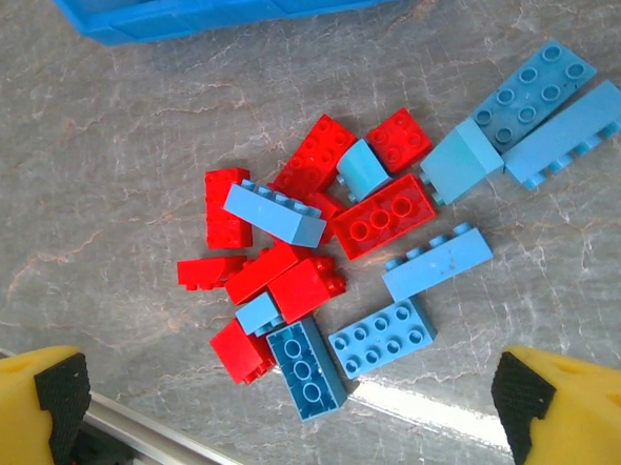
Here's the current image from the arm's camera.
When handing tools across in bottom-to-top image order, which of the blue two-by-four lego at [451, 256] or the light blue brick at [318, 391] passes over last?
the blue two-by-four lego
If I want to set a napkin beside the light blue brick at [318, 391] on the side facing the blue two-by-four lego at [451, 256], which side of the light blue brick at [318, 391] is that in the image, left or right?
right
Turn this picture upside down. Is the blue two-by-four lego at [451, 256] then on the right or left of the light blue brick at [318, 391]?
left
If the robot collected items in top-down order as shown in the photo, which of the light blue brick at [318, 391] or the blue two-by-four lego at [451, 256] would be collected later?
the light blue brick
